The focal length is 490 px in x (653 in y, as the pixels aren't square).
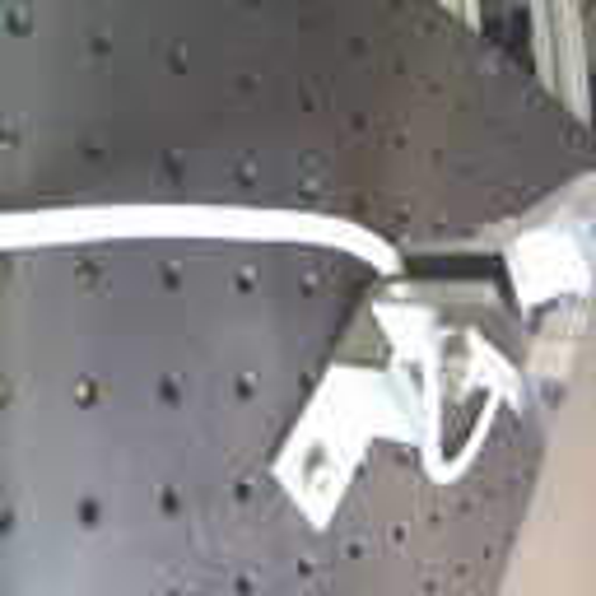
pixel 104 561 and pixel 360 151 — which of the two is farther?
pixel 360 151

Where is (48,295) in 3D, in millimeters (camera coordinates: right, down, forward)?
(-62, 0, 113)

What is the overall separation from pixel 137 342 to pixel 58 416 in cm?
2.6

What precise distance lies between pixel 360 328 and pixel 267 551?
0.064 m

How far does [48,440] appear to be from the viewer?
0.111 m

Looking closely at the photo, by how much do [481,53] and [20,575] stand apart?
0.263 m

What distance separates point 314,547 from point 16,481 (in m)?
0.098

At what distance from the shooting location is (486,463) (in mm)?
224

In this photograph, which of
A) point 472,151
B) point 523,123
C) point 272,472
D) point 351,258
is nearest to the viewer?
point 272,472

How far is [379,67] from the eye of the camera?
18.7 centimetres

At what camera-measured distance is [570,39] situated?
387 millimetres

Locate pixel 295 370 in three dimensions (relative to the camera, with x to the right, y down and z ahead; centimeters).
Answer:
(0.1, 1.8, 15.7)

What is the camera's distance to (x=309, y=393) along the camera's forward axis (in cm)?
16.0

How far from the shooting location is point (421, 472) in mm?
193

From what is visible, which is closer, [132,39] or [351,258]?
[132,39]

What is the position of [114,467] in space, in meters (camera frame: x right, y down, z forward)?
(-0.048, 0.034, 0.121)

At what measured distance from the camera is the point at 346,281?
172 mm

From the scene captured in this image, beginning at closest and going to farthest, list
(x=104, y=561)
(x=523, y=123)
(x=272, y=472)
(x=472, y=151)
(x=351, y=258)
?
1. (x=104, y=561)
2. (x=272, y=472)
3. (x=351, y=258)
4. (x=472, y=151)
5. (x=523, y=123)

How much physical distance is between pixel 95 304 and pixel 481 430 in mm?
173

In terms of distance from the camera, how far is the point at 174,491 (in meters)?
0.131

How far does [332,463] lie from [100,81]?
0.116 meters

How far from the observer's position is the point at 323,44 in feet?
0.557

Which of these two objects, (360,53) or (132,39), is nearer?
(132,39)
